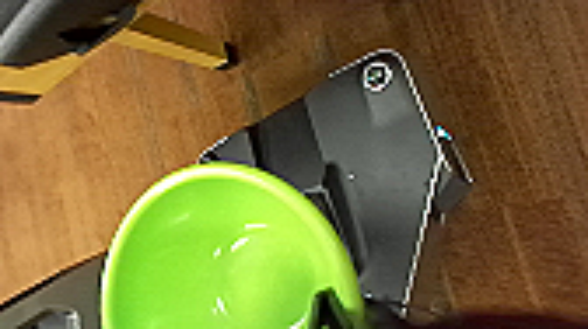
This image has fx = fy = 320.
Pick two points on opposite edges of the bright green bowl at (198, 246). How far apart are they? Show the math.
Real size ≈ 11.0 cm
Edges: (113, 246), (341, 246)
Size in the image = 341 - 113 = 228 px
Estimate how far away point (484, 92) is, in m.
0.777
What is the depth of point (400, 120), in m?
0.596
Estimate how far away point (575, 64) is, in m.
0.690
